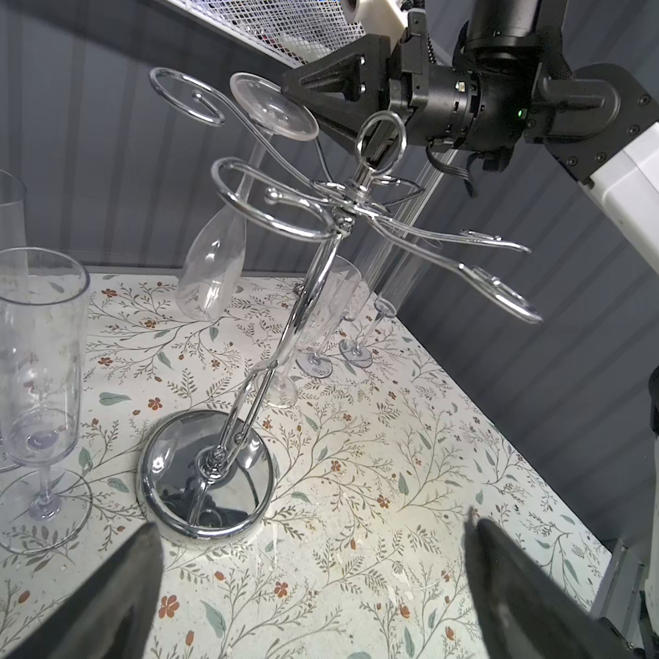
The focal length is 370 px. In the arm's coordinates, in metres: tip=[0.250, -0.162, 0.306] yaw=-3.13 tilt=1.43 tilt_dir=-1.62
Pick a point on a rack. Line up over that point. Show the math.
Rack: pixel (213, 463)
Where the gripper would land: below the image
Error right in the image: about 0.001 m
Error up in the image: about 0.196 m
Image right, in the arm's axes = (cos(yaw), sin(yaw)) = (cos(-3.13), sin(-3.13)) = (-1.000, -0.012)
Image up, in the arm's axes = (-sin(yaw), cos(yaw)) = (0.012, -1.000)
Move = error right * image right + error up * image up = 0.001 * (-1.000, -0.012) + 0.196 * (0.012, -1.000) = (0.001, -0.196) m
New position = tip + move = (0.250, -0.162) + (0.001, -0.196) = (0.251, -0.358) m
Distance to move = sqrt(0.001^2 + (-0.196)^2) = 0.196 m
Lined up already (within 0.02 m)? 0.196 >= 0.02, so no
